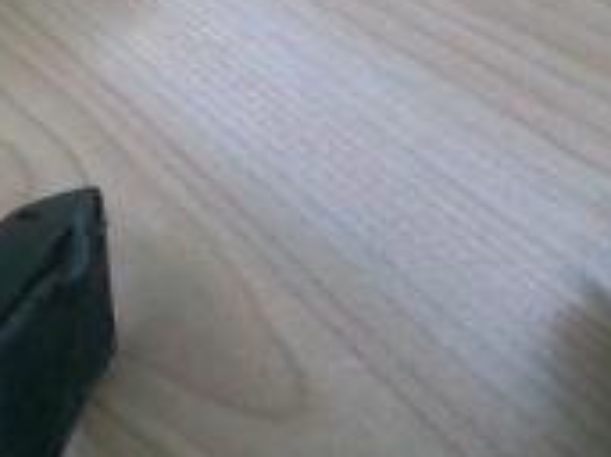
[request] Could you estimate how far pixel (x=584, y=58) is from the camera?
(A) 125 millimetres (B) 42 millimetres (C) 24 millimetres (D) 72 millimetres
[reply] (A) 125 millimetres
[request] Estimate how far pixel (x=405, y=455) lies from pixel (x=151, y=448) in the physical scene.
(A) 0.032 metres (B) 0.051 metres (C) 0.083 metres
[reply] (A) 0.032 metres
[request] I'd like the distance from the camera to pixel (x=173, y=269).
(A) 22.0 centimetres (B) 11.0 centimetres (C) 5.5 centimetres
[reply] (B) 11.0 centimetres
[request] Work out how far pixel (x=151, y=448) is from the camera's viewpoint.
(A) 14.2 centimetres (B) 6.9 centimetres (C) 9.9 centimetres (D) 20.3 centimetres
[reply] (C) 9.9 centimetres
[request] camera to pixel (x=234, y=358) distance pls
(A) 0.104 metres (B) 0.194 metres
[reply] (A) 0.104 metres
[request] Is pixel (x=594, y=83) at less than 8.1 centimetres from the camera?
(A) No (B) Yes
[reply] (A) No
